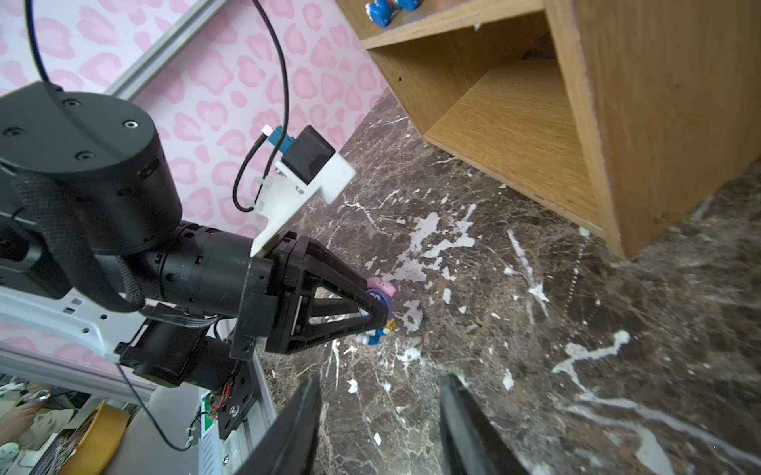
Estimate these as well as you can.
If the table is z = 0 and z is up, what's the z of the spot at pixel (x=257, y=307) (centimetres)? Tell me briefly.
Its height is 14.4 cm.
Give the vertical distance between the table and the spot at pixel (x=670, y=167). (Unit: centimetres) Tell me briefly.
It's 5.2 cm up.
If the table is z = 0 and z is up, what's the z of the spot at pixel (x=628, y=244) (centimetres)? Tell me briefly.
It's 1.6 cm up.
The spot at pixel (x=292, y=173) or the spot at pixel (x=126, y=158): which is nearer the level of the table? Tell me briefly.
It's the spot at pixel (x=292, y=173).
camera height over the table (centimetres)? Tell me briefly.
The camera is at 21.0 cm.
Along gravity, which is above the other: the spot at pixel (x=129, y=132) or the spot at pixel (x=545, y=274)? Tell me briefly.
The spot at pixel (x=129, y=132) is higher.
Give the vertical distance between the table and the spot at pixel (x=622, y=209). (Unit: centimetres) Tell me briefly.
It's 5.0 cm up.
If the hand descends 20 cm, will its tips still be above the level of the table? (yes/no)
No
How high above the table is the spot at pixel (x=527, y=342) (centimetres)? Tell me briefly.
It's 0.0 cm up.
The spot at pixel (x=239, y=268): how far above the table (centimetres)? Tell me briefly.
It's 15.9 cm up.
